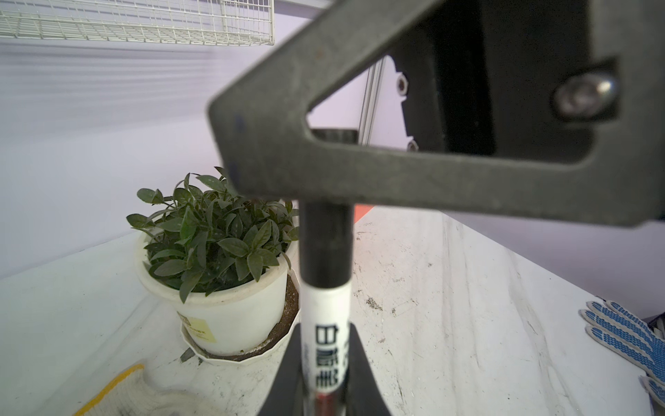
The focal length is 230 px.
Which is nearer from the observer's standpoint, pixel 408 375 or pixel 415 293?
pixel 408 375

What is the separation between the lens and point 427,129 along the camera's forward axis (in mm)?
76

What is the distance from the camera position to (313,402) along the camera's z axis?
0.066m

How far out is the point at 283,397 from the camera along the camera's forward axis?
0.201 ft

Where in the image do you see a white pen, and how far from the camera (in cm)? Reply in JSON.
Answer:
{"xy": [326, 313], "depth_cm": 5.6}

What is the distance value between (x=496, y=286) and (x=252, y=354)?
1.407ft

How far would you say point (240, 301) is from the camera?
0.697ft

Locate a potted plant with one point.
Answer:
(215, 252)

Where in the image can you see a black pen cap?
(326, 244)

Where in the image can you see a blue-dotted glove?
[626, 335]

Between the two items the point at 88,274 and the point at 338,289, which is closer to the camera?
the point at 338,289

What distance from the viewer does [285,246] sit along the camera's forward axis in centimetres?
22.9

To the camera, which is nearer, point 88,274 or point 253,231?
point 253,231

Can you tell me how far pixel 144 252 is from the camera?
22.5 centimetres

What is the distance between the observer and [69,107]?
1.031ft

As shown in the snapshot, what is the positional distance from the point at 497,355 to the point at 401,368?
0.485ft

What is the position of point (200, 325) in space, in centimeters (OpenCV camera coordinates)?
(-12.9, 11.5, 23.9)

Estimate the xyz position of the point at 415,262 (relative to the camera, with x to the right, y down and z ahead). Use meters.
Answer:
(0.174, 0.105, 0.454)

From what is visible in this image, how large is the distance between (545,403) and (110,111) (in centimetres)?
69.5

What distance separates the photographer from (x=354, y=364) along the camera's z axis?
7.1 cm

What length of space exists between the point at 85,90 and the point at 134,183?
0.459 ft
